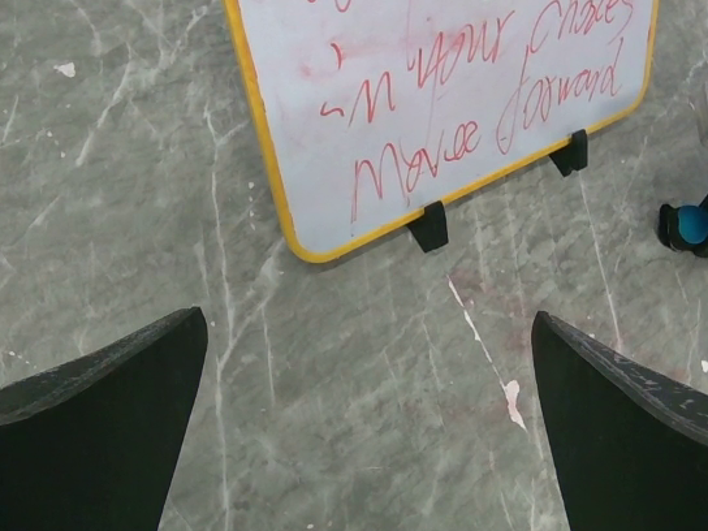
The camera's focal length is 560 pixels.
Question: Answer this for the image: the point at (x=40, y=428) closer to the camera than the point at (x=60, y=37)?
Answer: yes

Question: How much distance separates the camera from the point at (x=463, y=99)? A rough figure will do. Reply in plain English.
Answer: 36 centimetres or so.

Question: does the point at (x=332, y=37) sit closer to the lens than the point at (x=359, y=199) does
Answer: yes

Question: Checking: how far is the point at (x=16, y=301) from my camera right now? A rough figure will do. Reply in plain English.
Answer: Roughly 31 centimetres.

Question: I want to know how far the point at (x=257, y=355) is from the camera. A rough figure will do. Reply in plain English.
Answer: Somewhere near 34 centimetres.

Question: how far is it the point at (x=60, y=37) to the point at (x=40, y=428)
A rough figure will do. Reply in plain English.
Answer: Around 37 centimetres, point to point.

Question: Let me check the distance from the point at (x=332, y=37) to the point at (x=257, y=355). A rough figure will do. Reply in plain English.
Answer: About 18 centimetres, straight-line.

